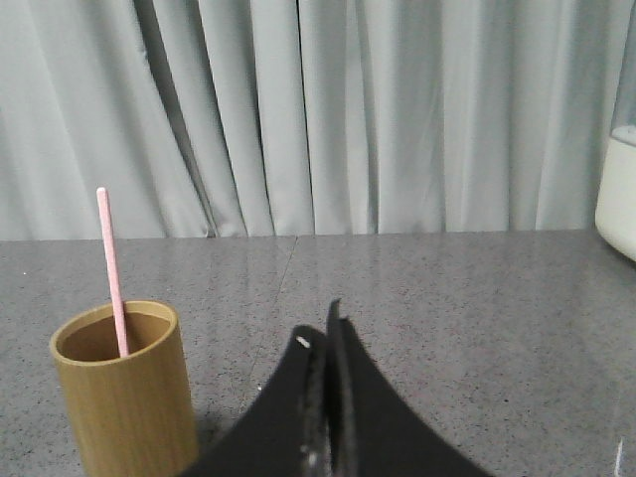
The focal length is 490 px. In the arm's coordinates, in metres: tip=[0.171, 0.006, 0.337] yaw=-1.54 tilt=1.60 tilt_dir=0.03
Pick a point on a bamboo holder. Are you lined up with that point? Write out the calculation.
Bamboo holder: at (128, 393)
Spot straight below the gripper: below the image
Error right in the image: about -0.134 m
Error up in the image: about 0.156 m
Image right, in the arm's axes = (cos(yaw), sin(yaw)) = (cos(-1.54), sin(-1.54)) = (0.031, -1.000)
Image up, in the arm's axes = (-sin(yaw), cos(yaw)) = (1.000, 0.031)
Move = error right * image right + error up * image up = -0.134 * (0.031, -1.000) + 0.156 * (1.000, 0.031) = (0.152, 0.139) m
New position = tip + move = (0.171, 0.006) + (0.152, 0.139) = (0.323, 0.145) m
Distance to move = sqrt(0.152^2 + 0.139^2) = 0.206 m
Lined up (within 0.02 m)? 0.206 >= 0.02, so no
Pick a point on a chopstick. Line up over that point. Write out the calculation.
Chopstick: at (111, 269)
Spot straight below the gripper: below the image
Error right in the image: about -0.163 m
Error up in the image: about 0.232 m
Image right, in the arm's axes = (cos(yaw), sin(yaw)) = (cos(-1.54), sin(-1.54)) = (0.031, -1.000)
Image up, in the arm's axes = (-sin(yaw), cos(yaw)) = (1.000, 0.031)
Move = error right * image right + error up * image up = -0.163 * (0.031, -1.000) + 0.232 * (1.000, 0.031) = (0.227, 0.170) m
New position = tip + move = (0.171, 0.006) + (0.227, 0.170) = (0.398, 0.176) m
Distance to move = sqrt(0.227^2 + 0.170^2) = 0.284 m
Already lined up (within 0.02 m)? 0.284 >= 0.02, so no
